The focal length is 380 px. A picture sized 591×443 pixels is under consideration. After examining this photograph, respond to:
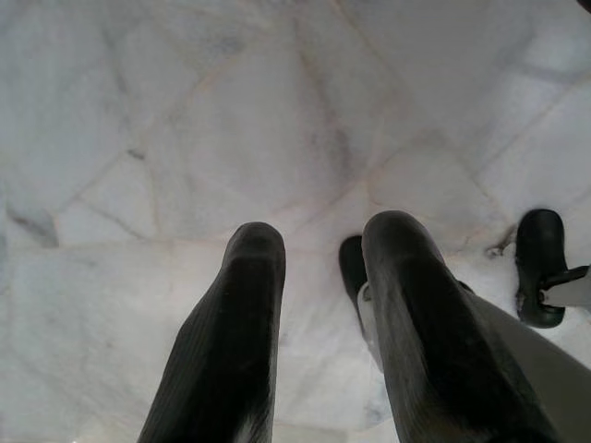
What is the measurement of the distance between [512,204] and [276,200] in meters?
0.390

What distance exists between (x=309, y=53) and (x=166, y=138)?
28.1 centimetres

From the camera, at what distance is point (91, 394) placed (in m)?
0.694

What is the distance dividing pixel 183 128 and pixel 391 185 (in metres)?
0.363

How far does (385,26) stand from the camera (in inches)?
24.15

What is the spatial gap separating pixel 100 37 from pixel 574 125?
0.805 metres

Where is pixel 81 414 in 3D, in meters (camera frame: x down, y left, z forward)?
(0.364, 0.402, 0.698)

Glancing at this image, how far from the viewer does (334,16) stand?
0.619 metres

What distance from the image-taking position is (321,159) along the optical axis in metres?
0.629

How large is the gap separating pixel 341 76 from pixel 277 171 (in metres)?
0.188

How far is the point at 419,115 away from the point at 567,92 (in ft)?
0.778

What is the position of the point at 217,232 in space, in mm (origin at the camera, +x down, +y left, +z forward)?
(22, 138, 650)

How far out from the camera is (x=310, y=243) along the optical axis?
63.8 centimetres

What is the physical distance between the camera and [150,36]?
640 millimetres

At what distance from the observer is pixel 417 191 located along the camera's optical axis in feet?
2.043

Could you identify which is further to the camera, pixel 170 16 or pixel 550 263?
pixel 170 16

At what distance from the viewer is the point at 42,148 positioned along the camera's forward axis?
66.5cm

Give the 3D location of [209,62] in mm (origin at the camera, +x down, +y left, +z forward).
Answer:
(-265, 149, 633)

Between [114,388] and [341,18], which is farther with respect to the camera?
[114,388]

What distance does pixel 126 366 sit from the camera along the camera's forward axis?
2.244ft
